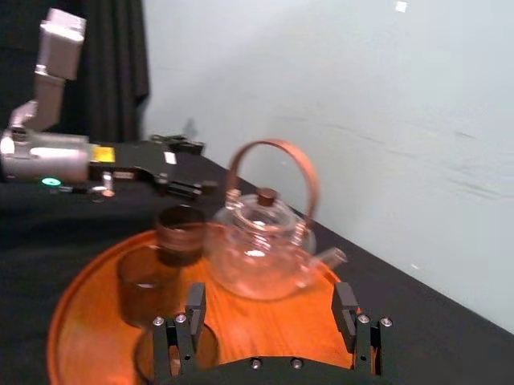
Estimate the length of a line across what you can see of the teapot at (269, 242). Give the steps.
True size ≈ 18.9 cm
Endpoints: (238, 152), (288, 295)
Apparent size = sqrt((288 - 238)^2 + (295 - 152)^2) = 151 px
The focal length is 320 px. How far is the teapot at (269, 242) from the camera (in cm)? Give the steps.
Depth = focal length * true size / apparent size = 320 * 18.9 / 151 = 40.1 cm
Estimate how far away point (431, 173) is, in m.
0.451
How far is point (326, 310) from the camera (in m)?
0.390
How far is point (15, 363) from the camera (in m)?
0.280
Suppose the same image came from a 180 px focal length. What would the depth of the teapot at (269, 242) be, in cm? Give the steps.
Depth = focal length * true size / apparent size = 180 * 18.9 / 151 = 22.5 cm
